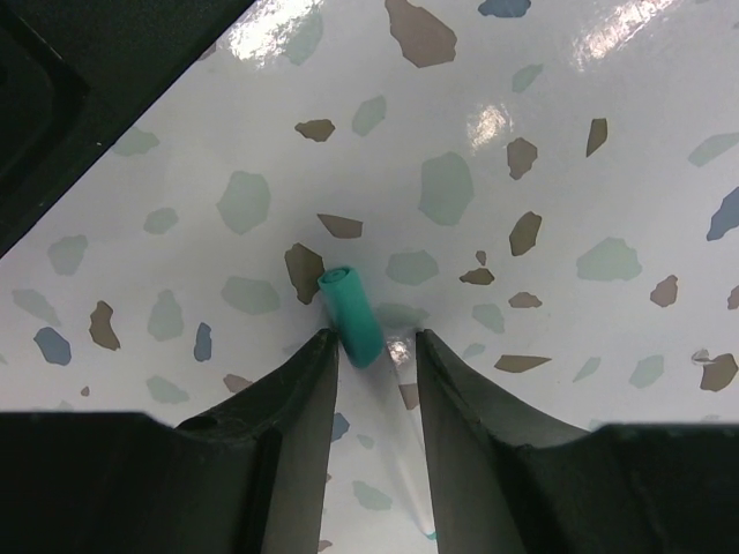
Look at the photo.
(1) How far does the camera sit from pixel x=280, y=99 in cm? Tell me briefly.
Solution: Pixel x=280, y=99 sits 12.0 cm from the camera.
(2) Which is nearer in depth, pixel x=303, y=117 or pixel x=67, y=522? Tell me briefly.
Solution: Looking at pixel x=303, y=117 and pixel x=67, y=522, the camera sits closer to pixel x=67, y=522.
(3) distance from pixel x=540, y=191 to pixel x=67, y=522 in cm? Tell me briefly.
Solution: Measured point to point, pixel x=540, y=191 and pixel x=67, y=522 are 12.7 cm apart.
